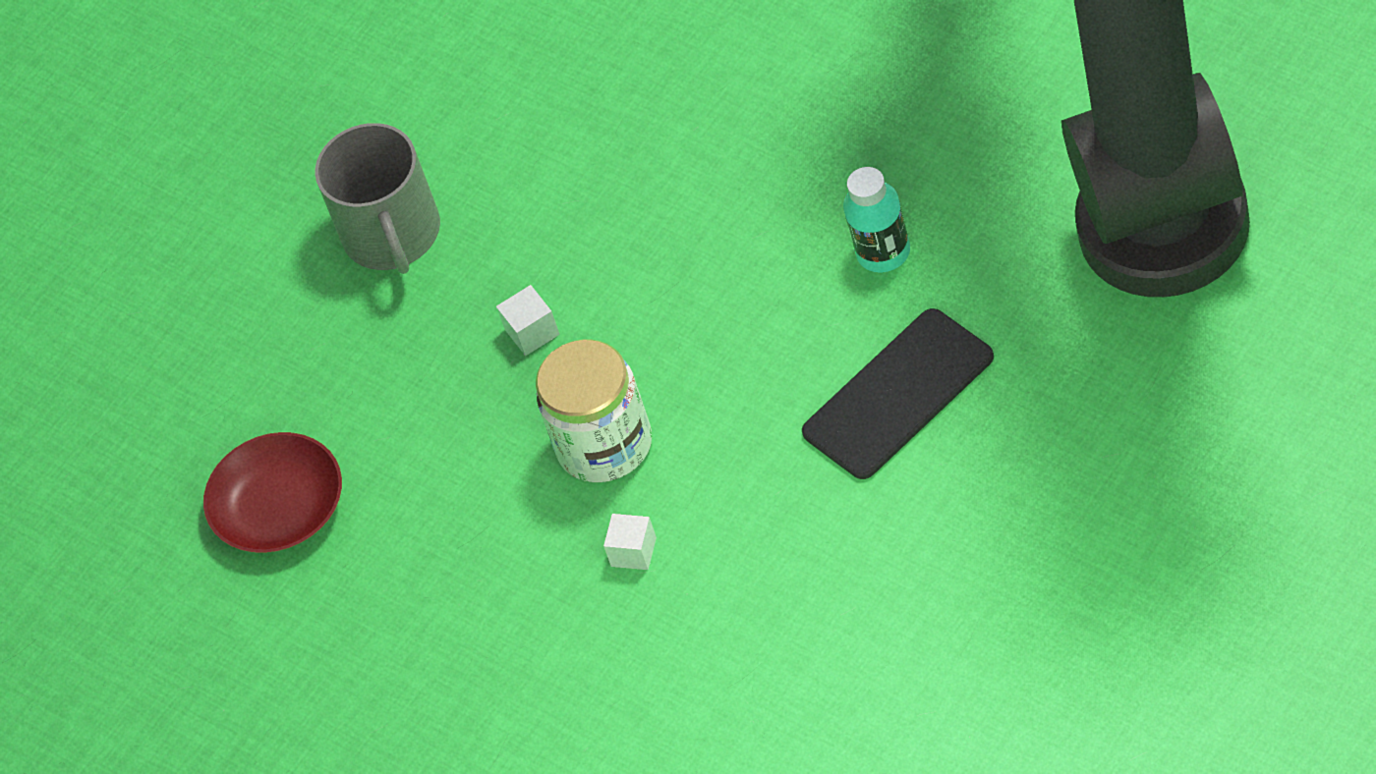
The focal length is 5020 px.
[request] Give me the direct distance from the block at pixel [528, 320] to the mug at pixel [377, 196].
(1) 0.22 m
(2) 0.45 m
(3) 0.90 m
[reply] (1) 0.22 m
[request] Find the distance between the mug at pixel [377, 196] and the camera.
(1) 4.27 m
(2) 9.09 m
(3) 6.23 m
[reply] (1) 4.27 m
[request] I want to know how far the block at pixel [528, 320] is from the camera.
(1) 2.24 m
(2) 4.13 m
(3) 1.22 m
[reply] (2) 4.13 m
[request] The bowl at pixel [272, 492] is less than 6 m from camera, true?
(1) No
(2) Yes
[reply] (2) Yes
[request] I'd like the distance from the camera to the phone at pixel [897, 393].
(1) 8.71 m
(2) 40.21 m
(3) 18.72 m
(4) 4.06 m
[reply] (4) 4.06 m
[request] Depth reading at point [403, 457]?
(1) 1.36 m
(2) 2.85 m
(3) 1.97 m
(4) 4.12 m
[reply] (4) 4.12 m
